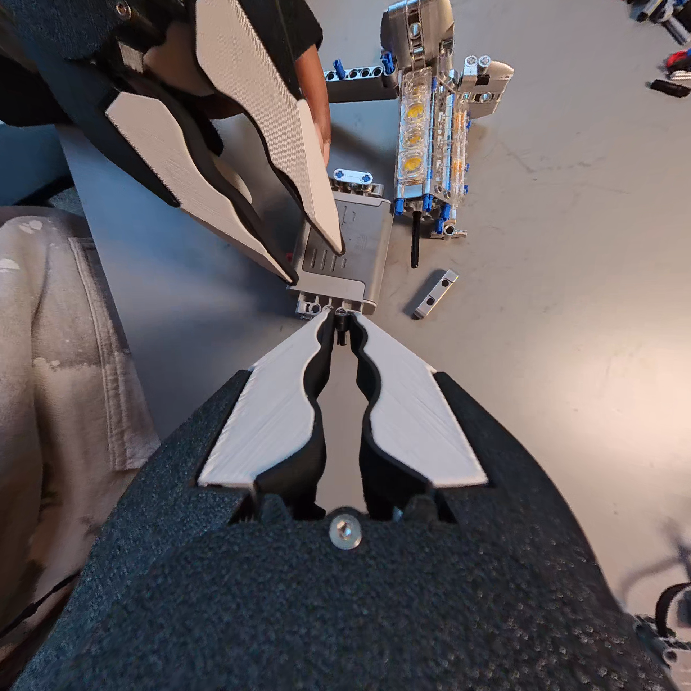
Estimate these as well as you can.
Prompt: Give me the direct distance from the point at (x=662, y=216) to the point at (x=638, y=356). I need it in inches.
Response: 3.9 inches

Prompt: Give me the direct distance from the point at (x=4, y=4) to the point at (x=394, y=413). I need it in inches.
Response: 7.5 inches

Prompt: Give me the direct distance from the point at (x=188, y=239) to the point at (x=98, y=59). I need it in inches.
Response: 4.1 inches

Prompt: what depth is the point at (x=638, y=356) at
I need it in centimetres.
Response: 19.0 centimetres

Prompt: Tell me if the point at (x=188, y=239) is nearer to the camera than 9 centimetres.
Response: no

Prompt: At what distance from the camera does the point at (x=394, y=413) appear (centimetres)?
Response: 8.1 centimetres

